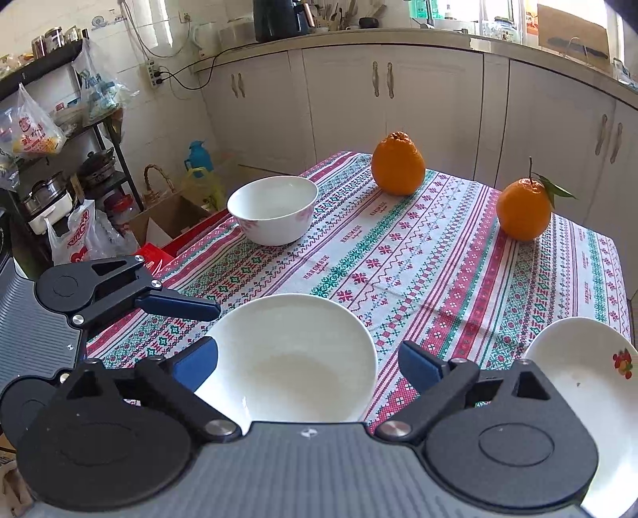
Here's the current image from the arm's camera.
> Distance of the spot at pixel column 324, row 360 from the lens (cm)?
It's about 16.3 cm away.
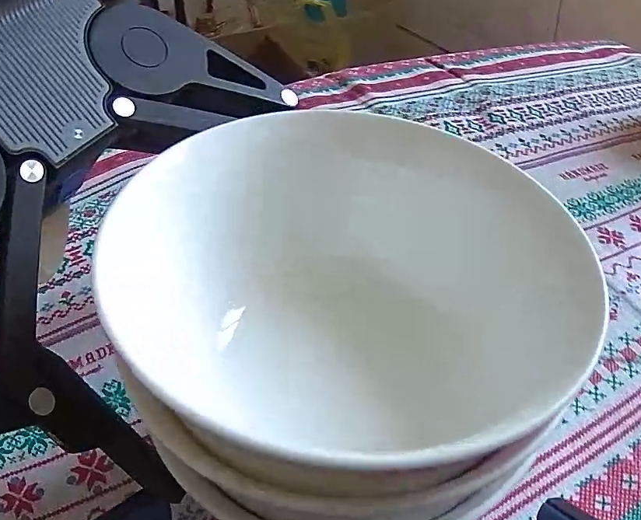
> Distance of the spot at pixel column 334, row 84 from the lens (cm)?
It's about 39.0 cm away.
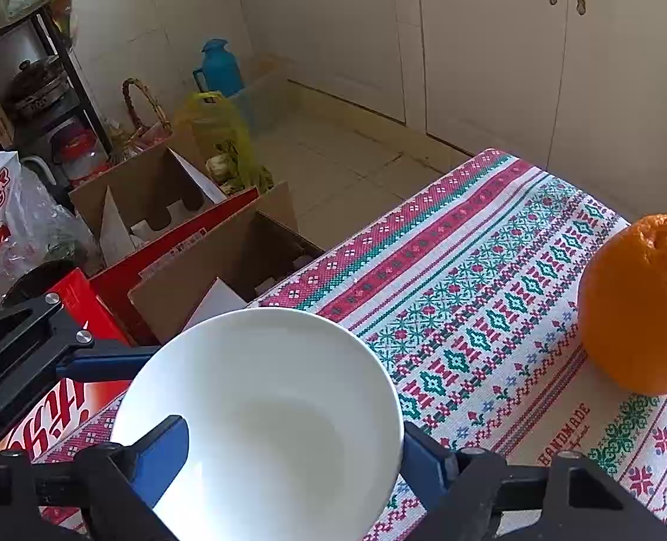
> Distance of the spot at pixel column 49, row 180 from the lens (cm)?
It's about 105.3 cm away.
